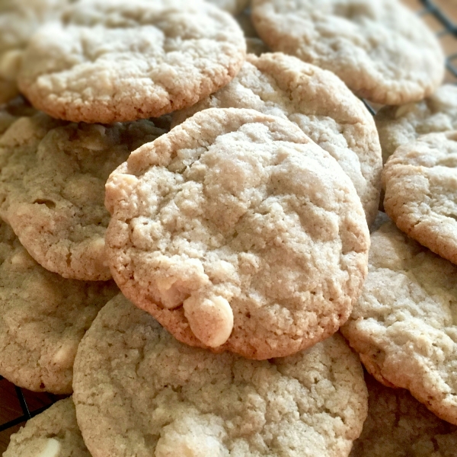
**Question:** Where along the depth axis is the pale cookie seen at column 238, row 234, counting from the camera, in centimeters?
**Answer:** 19.2

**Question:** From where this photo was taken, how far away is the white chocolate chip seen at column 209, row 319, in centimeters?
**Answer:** 18.0

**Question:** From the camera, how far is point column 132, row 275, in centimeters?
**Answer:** 18.5

